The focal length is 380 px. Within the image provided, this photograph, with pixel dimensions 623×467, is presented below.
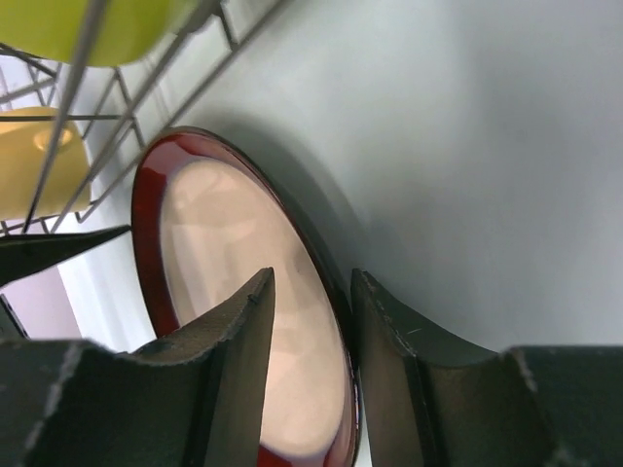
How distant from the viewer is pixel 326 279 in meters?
0.14

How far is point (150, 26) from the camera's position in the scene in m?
0.11

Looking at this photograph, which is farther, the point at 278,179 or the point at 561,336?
the point at 278,179

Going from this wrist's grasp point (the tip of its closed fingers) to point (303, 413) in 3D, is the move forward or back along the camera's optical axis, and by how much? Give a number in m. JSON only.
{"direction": "forward", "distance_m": 0.041}

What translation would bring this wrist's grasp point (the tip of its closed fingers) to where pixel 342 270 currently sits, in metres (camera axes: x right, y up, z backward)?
(0.012, 0.000, -0.003)

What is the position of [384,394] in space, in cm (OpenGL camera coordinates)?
(1.6, -3.6, -8.3)

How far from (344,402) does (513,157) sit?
0.395 feet

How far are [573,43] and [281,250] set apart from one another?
0.12m

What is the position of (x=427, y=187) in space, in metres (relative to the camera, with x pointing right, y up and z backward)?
(0.035, 0.013, -0.117)

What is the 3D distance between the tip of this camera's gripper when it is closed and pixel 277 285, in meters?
0.04

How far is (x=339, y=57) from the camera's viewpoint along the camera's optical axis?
128mm

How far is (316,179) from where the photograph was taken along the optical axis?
151 mm

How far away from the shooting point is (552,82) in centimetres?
8.8

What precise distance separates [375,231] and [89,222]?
39.6 cm

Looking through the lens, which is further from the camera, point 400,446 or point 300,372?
point 300,372

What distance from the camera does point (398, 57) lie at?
0.11 meters

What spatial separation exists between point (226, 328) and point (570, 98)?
0.314ft

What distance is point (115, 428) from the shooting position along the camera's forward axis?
0.04m

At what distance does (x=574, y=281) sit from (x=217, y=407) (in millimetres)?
89

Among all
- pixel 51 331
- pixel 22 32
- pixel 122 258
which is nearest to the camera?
pixel 22 32

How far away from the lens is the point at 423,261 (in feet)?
0.41

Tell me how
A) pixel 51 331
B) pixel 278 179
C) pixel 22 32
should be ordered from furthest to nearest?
pixel 51 331, pixel 278 179, pixel 22 32

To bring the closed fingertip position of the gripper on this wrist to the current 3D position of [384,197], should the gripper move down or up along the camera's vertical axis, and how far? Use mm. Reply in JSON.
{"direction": "up", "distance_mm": 28}

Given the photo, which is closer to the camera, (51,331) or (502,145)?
(502,145)

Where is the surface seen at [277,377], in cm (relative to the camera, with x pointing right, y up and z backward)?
(-1.9, -7.8, -20.1)

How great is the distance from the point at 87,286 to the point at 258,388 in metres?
0.50

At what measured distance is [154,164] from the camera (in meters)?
0.22
